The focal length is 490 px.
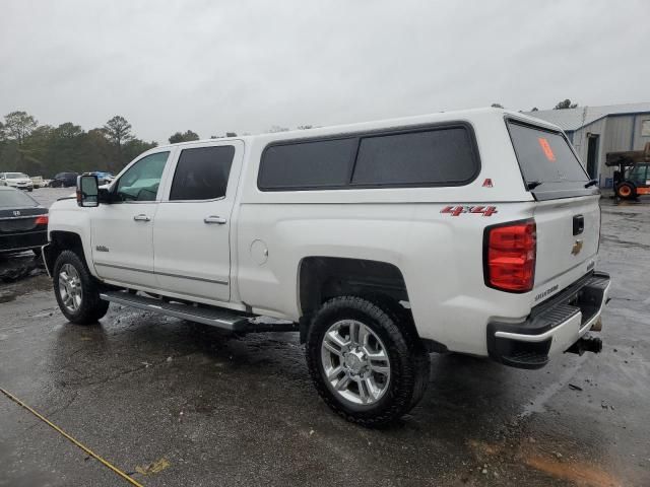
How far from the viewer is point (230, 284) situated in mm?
3934

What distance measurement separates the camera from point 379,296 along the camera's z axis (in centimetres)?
324

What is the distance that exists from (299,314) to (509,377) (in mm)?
1860

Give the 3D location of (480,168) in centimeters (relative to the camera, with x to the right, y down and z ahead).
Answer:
(87, -42, 275)

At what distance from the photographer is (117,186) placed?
5.03m

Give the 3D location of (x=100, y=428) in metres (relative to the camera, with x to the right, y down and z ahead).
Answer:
(-1.51, 1.25, 3.30)

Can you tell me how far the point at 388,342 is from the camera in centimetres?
306

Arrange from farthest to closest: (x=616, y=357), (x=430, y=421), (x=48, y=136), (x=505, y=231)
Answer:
(x=48, y=136), (x=616, y=357), (x=430, y=421), (x=505, y=231)

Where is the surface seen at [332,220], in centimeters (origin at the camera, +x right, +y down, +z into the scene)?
(5, -15, 325)

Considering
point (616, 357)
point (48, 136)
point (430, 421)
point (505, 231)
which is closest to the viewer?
point (505, 231)

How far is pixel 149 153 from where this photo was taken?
4824 mm

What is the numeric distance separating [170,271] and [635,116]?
3572 cm

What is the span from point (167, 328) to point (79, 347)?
3.06 feet

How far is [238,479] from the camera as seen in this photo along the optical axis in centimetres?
275

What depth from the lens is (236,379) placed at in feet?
13.4

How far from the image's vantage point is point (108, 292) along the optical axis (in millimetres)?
5215

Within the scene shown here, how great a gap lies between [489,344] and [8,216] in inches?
339

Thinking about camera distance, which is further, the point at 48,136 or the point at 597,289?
the point at 48,136

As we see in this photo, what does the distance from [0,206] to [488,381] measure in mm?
8715

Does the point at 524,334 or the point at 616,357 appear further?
the point at 616,357

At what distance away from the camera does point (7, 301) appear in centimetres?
686

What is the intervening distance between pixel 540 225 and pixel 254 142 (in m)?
2.26

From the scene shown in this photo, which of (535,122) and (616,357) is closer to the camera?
(535,122)
